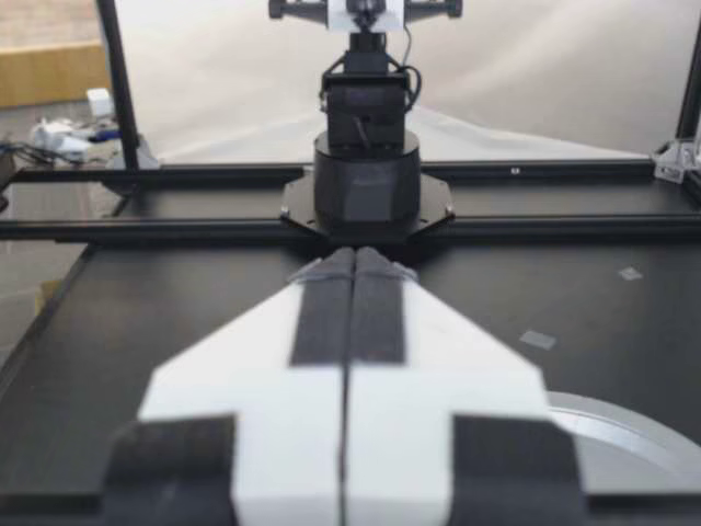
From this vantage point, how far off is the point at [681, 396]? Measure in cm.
The point at [681, 396] appears at a camera distance of 55.3 cm.
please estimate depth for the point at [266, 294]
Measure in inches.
From where the picture was taken, the point at [266, 294] is about 27.6 in away.
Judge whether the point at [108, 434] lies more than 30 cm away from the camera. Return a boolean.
true
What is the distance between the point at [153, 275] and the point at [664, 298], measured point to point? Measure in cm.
The distance from the point at [153, 275] to the point at [664, 298] is 51.9 cm.
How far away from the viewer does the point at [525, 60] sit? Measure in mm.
In camera coordinates, the point at [525, 60] has a depth of 1013 mm.
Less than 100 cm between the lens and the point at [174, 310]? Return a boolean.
true
